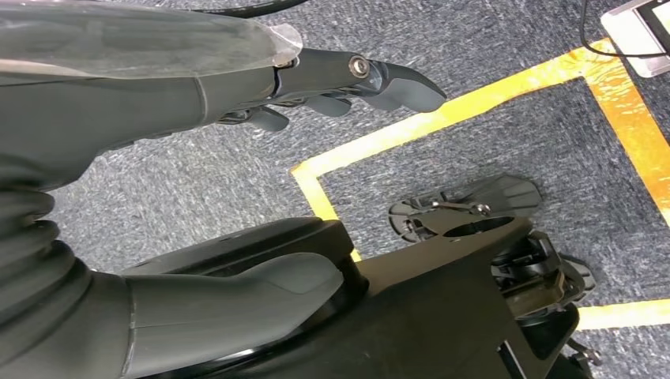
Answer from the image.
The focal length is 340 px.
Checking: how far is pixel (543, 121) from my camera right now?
~51.1 cm
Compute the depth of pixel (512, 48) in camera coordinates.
~48.5 cm
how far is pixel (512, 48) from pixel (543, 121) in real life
~11.9 cm
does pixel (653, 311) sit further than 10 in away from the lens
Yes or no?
yes
